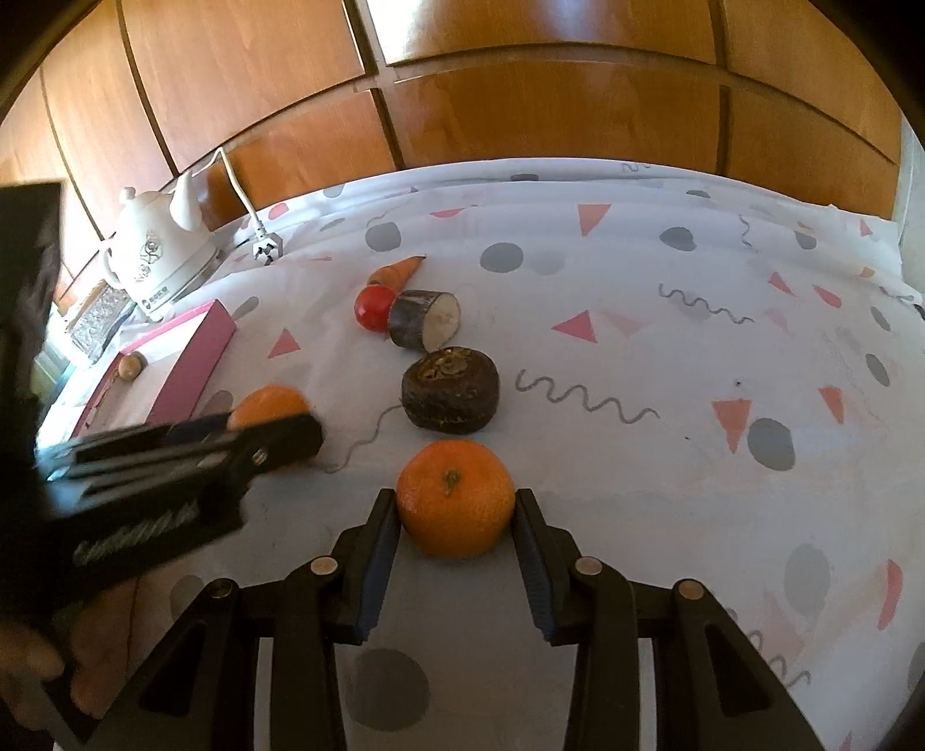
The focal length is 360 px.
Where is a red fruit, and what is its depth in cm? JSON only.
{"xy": [374, 301], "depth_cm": 19.5}
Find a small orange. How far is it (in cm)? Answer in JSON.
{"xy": [454, 491], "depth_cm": 10.1}
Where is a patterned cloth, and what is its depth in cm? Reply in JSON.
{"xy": [708, 350], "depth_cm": 15.3}
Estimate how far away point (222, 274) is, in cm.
35.1
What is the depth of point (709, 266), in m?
0.192
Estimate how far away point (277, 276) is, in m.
0.266
